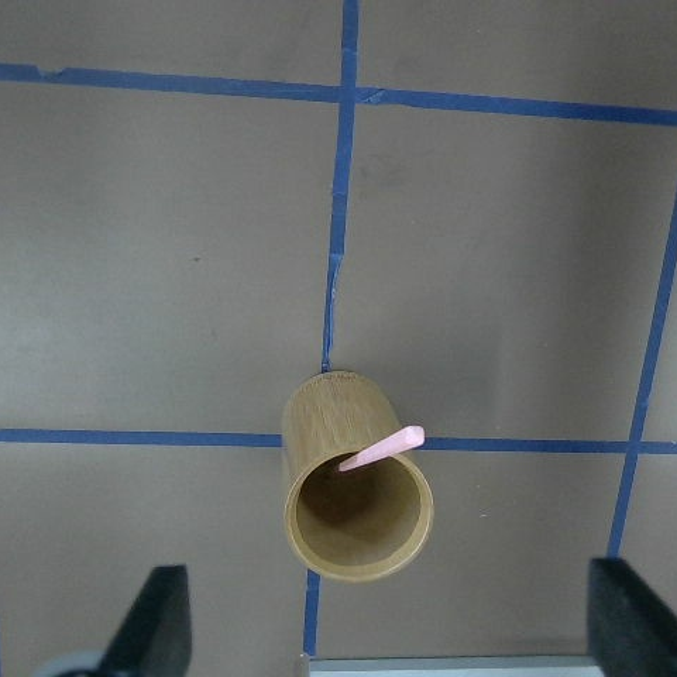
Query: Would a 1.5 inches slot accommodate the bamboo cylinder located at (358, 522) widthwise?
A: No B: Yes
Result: A
